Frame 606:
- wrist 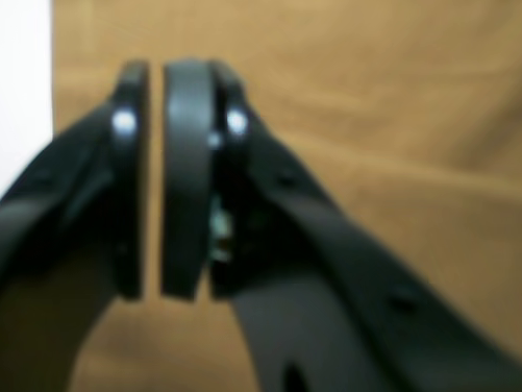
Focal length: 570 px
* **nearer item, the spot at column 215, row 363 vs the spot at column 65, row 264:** spot at column 65, row 264
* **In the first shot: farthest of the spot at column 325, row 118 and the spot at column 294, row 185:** spot at column 325, row 118
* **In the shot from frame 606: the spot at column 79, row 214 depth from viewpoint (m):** 0.082
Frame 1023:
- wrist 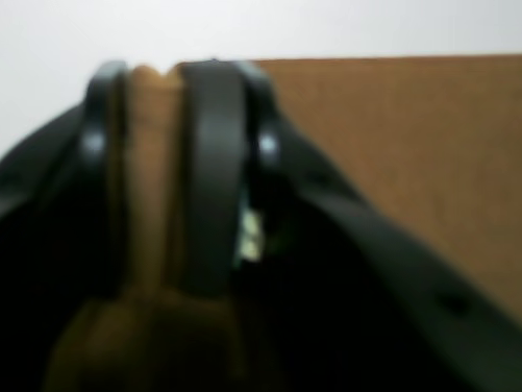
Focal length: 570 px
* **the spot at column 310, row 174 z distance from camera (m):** 0.095
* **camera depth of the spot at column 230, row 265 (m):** 0.102
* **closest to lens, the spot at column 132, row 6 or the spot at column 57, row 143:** spot at column 57, row 143
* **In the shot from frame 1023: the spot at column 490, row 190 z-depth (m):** 0.146
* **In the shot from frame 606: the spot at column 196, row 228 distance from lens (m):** 0.099
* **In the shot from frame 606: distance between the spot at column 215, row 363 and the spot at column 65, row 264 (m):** 0.139
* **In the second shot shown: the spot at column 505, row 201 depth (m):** 0.146
